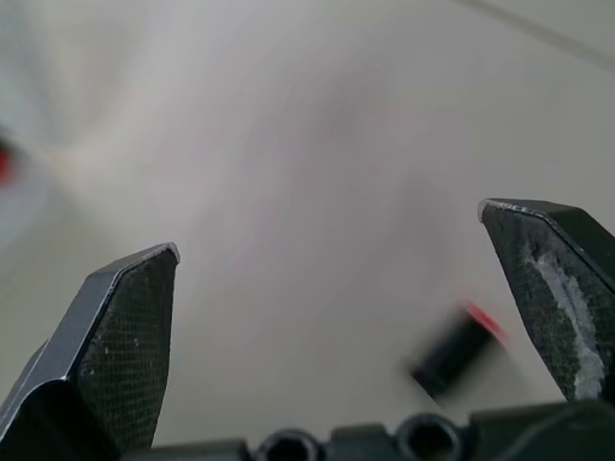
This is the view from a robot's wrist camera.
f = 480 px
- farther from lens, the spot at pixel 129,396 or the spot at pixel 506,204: the spot at pixel 506,204
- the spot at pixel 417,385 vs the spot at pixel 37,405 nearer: the spot at pixel 37,405
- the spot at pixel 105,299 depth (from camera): 7.1 centimetres
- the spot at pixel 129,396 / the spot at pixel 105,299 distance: 1.6 centimetres
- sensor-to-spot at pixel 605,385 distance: 6.6 centimetres
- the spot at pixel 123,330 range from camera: 7.3 centimetres
